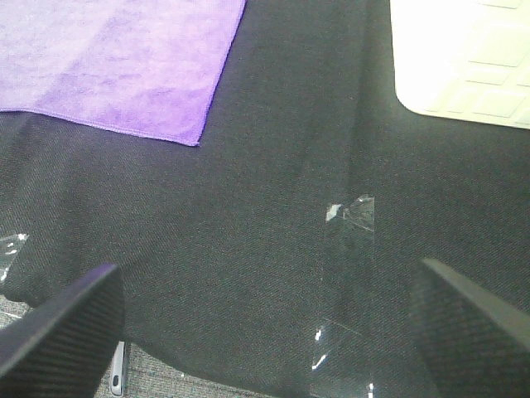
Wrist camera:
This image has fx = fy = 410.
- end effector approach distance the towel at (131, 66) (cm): 40.8
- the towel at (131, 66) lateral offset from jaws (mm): 149 to the left
